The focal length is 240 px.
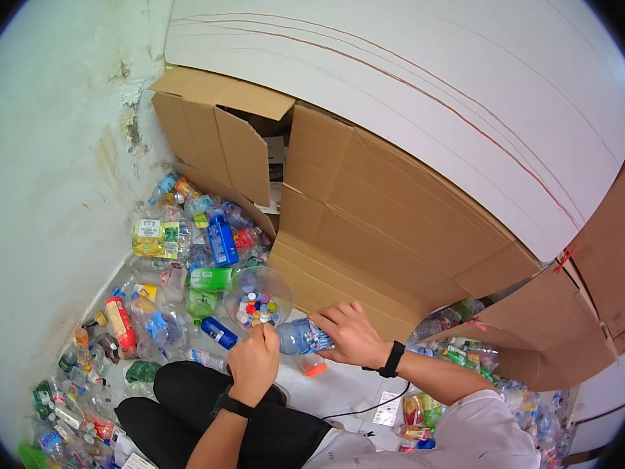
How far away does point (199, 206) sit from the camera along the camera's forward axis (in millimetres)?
797

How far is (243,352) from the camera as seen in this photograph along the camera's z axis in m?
0.33

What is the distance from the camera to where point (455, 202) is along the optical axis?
427mm

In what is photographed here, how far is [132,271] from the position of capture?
83.7 centimetres

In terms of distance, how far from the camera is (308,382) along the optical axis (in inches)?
31.18

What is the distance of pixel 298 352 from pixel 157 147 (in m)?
0.81

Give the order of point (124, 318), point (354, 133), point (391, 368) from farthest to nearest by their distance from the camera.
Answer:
point (124, 318)
point (354, 133)
point (391, 368)

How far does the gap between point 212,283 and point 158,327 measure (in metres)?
0.25

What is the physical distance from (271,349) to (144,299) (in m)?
0.64

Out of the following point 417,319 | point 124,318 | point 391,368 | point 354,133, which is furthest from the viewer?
point 417,319

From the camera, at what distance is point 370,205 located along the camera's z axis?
57.2cm

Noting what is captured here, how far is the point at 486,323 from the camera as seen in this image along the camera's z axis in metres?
0.61

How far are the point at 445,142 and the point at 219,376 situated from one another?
71.1 cm

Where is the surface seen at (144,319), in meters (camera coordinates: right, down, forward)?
(-0.596, 0.301, 0.660)

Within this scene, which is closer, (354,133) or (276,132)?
(354,133)

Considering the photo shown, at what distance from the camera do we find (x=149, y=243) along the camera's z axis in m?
0.72

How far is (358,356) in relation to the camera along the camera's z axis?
1.172 ft

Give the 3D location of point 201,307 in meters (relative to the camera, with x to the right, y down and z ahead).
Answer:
(-0.399, 0.263, 0.770)

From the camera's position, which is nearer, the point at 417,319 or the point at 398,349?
the point at 398,349

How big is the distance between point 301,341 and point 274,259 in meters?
0.55

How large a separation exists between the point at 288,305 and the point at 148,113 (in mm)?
802

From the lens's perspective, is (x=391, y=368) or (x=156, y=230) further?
(x=156, y=230)

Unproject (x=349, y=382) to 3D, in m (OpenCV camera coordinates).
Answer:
(0.152, 0.584, 0.812)
